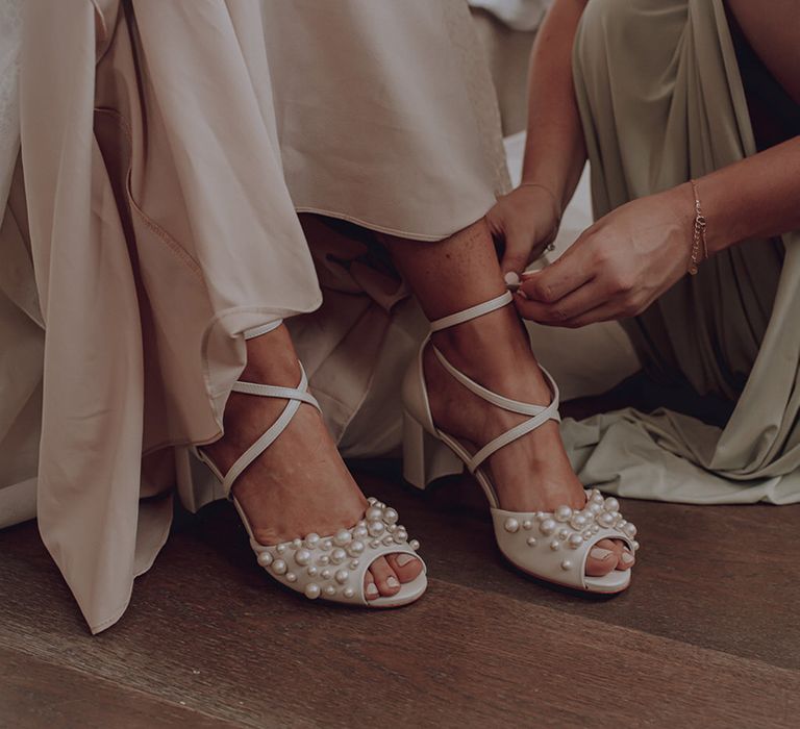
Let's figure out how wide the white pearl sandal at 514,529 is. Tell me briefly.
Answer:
7.1 centimeters wide.
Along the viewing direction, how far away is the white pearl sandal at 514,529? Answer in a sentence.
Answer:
The camera is 99.8 centimeters from the white pearl sandal at 514,529.
